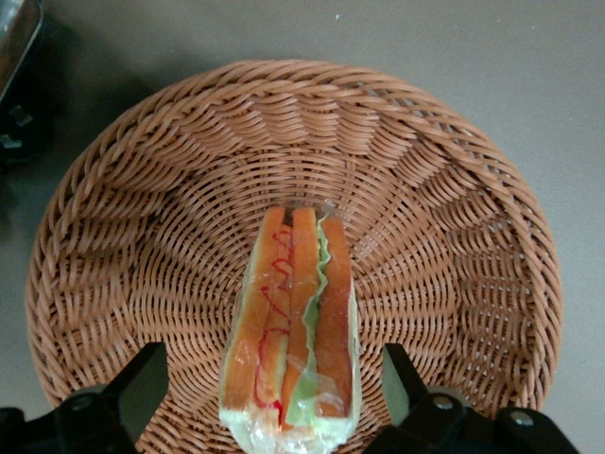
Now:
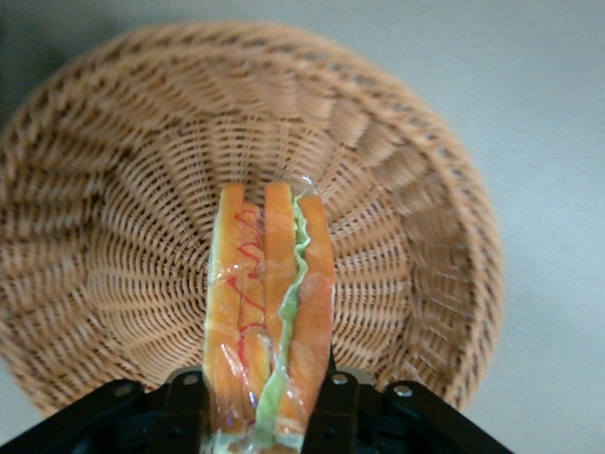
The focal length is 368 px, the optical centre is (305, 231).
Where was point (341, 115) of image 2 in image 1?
[415, 158]
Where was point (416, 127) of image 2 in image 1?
[494, 175]
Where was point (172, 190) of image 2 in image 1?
[234, 216]
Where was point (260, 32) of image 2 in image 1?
[357, 76]
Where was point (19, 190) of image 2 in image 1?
[89, 207]
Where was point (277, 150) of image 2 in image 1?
[343, 185]
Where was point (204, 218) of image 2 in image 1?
hidden
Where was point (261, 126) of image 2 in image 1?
[328, 159]
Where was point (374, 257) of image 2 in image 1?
[425, 294]
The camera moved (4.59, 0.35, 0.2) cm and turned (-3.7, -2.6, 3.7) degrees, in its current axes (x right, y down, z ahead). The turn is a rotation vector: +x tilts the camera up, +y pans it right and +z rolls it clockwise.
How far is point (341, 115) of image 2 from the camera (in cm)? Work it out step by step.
Same point in image 1: (415, 158)
Lens distortion: small
Corrected for the turn = (415, 158) rotated by (3.7, 2.6, -3.7) degrees = (429, 124)
Shift in x = 429 - 341 = 88 px
Pixels from centre = 429 - 305 = 124 px
Depth = (focal length * move right - pixels from centre * move ahead) / shift = (368 * 4.59 - 124 * 0.2) / 88 = (1689.12 - 24.8) / 88 = 1664.32 / 88 = 18.9 cm
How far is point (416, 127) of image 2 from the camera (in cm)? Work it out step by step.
Same point in image 1: (494, 175)
Lens distortion: small
Corrected for the turn = (494, 175) rotated by (3.7, 2.6, -3.7) degrees = (513, 136)
Shift in x = 513 - 416 = 97 px
Pixels from centre = 513 - 305 = 208 px
Depth = (focal length * move right - pixels from centre * move ahead) / shift = (368 * 4.59 - 208 * 0.2) / 97 = (1689.12 - 41.6) / 97 = 1647.52 / 97 = 17.0 cm
